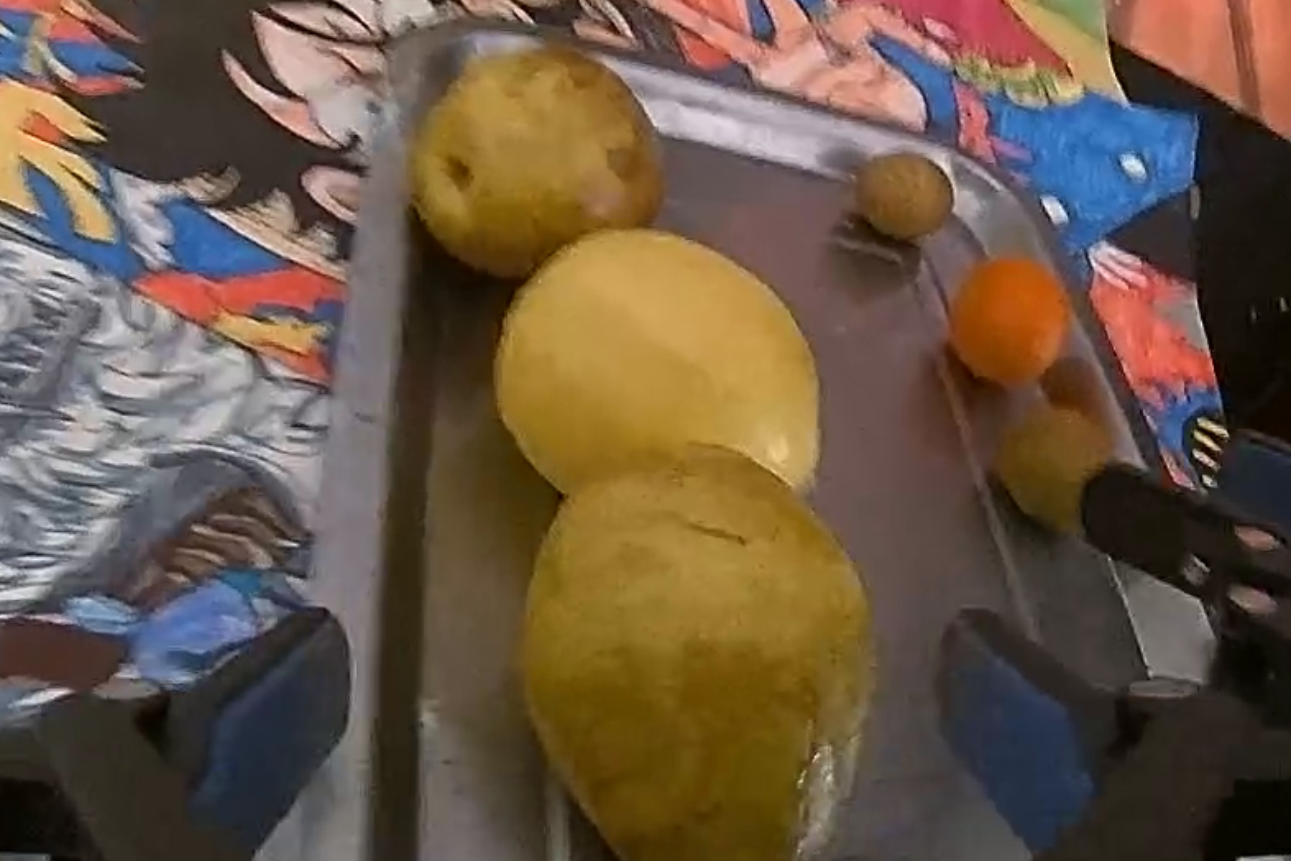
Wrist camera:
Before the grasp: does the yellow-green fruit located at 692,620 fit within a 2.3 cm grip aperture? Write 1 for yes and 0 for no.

0

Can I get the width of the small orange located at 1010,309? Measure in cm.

3.1 cm.

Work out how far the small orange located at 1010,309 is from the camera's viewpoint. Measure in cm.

29.9 cm.

